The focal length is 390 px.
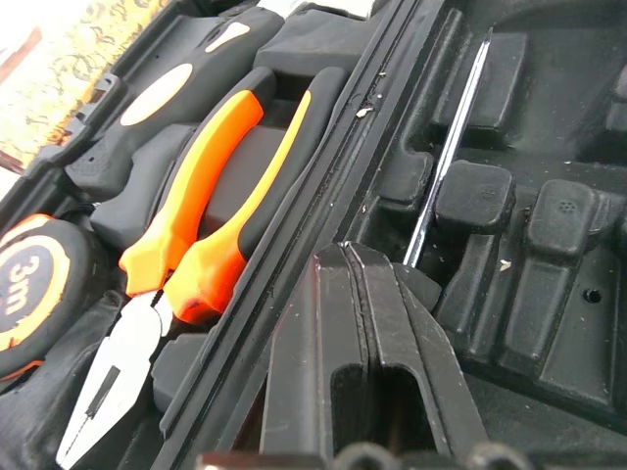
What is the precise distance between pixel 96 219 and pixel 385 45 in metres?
0.12

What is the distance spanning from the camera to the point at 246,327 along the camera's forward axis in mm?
96

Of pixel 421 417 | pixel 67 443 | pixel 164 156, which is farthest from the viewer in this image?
pixel 164 156

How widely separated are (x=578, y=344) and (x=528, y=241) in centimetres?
2.5

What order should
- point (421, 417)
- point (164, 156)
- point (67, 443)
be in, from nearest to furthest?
point (421, 417), point (67, 443), point (164, 156)

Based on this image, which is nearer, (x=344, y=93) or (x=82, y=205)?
(x=344, y=93)

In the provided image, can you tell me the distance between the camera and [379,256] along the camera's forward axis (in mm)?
89

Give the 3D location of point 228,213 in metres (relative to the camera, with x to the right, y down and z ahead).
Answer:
(-0.028, -0.007, 0.126)

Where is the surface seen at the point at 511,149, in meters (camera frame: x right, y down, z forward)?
(0.063, -0.028, 0.123)

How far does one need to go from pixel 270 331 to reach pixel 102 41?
0.23 metres

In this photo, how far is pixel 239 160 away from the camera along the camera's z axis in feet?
0.45

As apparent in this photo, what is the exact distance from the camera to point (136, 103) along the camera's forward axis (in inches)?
6.33

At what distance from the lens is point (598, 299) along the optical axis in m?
0.09

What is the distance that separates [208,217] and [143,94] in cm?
7.2

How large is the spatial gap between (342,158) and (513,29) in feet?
0.27

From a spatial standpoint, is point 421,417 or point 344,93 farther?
point 344,93

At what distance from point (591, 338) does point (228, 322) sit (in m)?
0.08

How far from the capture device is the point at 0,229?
15.1 cm

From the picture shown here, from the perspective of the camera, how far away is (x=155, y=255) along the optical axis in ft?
0.39

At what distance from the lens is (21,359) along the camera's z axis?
0.390 ft

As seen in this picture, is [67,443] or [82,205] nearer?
[67,443]

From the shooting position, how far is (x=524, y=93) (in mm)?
125

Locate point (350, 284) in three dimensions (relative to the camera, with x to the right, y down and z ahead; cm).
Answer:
(0.7, 0.9, 7.5)
